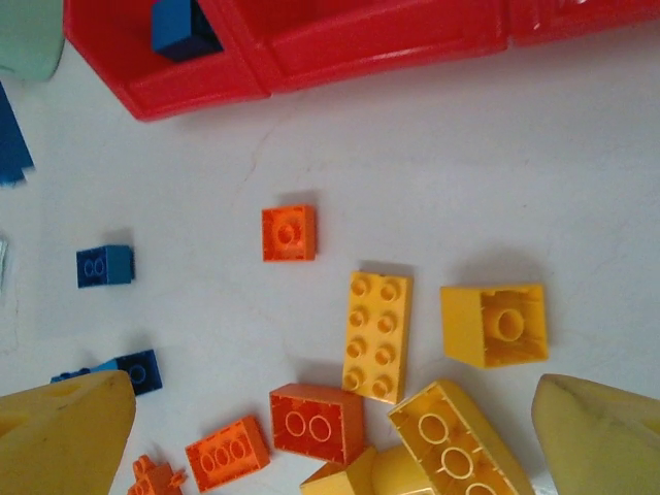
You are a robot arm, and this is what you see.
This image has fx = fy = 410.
Prompt: Sliding the camera sideways to get the blue brick near column 106, row 265 out of the shot quickest, which way should it move, right or left?
Response: Right.

Prompt: Would pushing the yellow brick near column 378, row 298 to the left, as seen from the camera, move it toward the blue brick near column 106, row 265?
Response: Yes.

Prompt: If you convert top-origin pixel y to y-up coordinates using y' = height - y, which has the smaller y', the orange brick near column 317, row 420 or the yellow brick near column 378, row 298?
Response: The orange brick.

Prompt: In image coordinates where y increases downward, which object has the bigger y value: the yellow brick near column 378, row 298 or the orange brick near column 317, row 420?
Response: The orange brick.

Prompt: If a depth image from this camera shows near things brighter, would the blue brick near column 106, row 265 appear darker than the orange brick near column 317, row 420?
Response: Yes.

